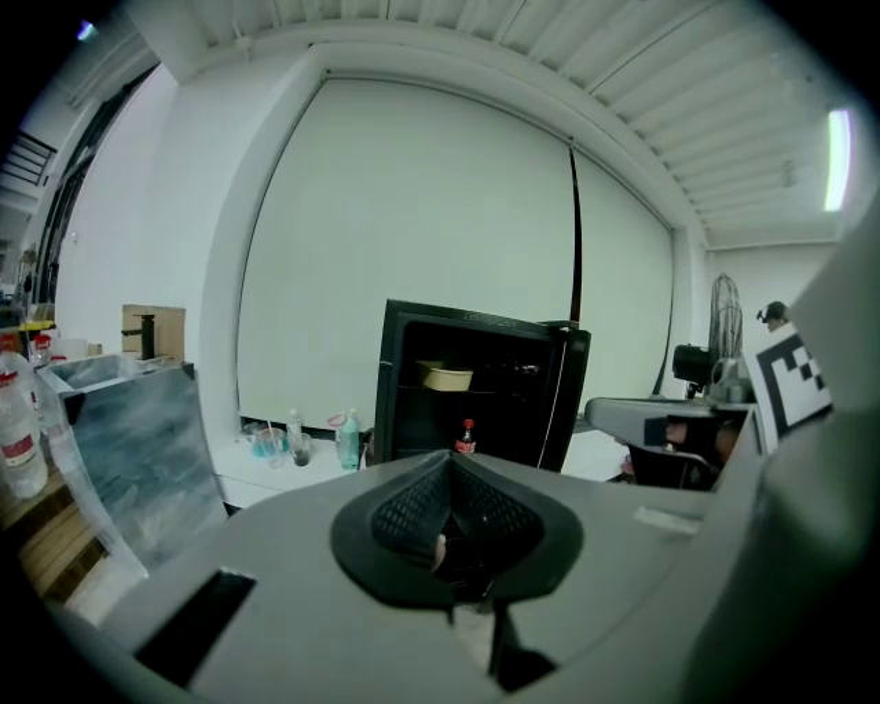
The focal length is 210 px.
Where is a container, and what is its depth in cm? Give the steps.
Position in the image: (442, 377)
Opposite edges: (421, 375), (471, 379)
Apparent size = √((471 − 421)² + (379 − 375)²) = 50 px
Actual size ≈ 11.4 cm
Distance = focal length × actual size / apparent size = 210 × 11.4 / 50 = 47.9 cm
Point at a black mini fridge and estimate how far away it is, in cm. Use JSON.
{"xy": [520, 399], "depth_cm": 49.8}
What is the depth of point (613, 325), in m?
1.182
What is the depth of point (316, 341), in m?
0.811
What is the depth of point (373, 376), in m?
0.879
